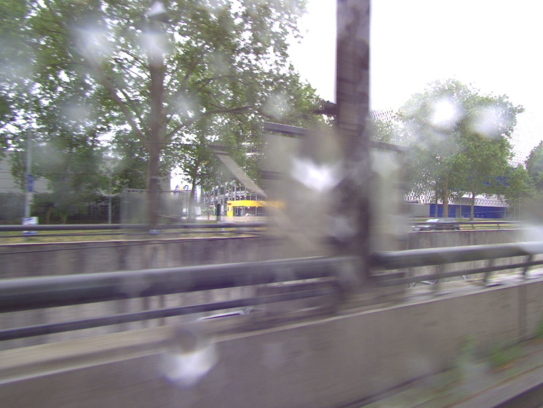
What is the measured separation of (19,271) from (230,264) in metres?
5.11

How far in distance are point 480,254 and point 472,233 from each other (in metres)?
1.29

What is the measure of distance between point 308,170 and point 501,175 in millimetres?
44097

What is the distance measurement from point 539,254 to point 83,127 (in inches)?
1441

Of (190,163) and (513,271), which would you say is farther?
(190,163)

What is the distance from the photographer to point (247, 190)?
47132 millimetres

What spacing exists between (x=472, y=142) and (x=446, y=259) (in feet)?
120

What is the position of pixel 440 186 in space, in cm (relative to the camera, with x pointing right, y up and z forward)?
(2550, 258, 5182)

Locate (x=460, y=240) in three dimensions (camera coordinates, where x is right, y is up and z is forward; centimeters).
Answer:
(902, -168, 1638)

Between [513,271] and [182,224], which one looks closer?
[182,224]

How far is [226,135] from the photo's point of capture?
3350 cm

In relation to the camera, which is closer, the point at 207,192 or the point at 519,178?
the point at 207,192

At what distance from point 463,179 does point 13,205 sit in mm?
67617

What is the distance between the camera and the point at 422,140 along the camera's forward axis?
56.3 m

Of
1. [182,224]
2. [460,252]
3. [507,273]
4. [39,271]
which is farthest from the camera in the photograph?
[507,273]

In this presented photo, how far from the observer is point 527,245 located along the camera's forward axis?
19668 mm

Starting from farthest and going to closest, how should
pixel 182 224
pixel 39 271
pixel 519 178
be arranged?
pixel 519 178, pixel 182 224, pixel 39 271

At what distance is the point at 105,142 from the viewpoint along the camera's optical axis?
37.3 metres

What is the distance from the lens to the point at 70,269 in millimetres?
8309

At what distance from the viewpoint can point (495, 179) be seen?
63.5m

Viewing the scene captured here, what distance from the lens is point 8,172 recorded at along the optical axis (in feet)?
130

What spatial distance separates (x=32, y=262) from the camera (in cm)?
794

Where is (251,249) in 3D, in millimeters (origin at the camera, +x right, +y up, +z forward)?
(-628, -1347, 10724)
